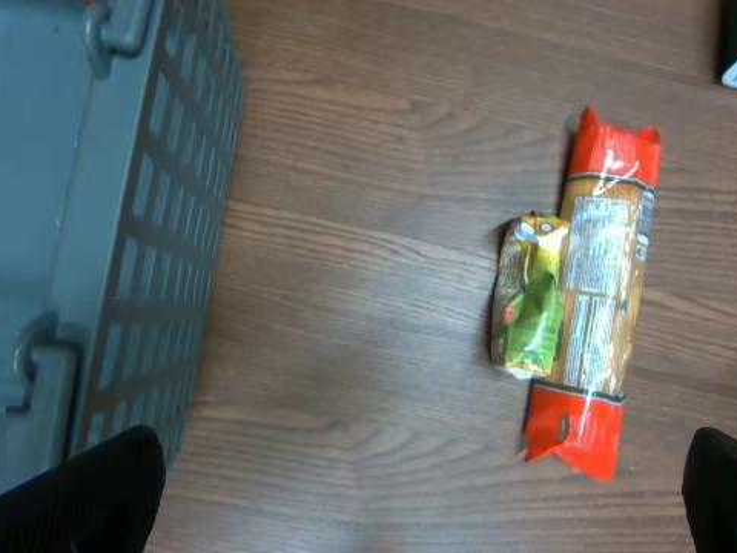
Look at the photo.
dist point (277,269) to point (31,255) (inches)	8
estimated depth of point (31,255) (inches)	17
sensor-to-point (650,453) distance (inches)	16
point (426,472) camera range (inches)	16
distance camera to point (277,269) (inches)	17
